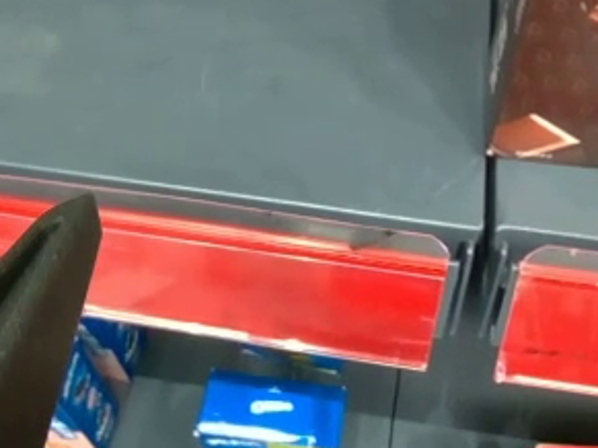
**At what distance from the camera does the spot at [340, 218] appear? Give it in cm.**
Somewhere near 20.3cm.

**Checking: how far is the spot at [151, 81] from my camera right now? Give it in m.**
That's 0.239m.

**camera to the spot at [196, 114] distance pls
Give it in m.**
It's 0.229m away.

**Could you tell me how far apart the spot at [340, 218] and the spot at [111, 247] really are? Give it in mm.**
I get 74mm.

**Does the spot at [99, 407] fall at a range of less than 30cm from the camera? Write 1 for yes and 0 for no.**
0

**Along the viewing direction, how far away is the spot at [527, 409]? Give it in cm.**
Close to 57.1cm.

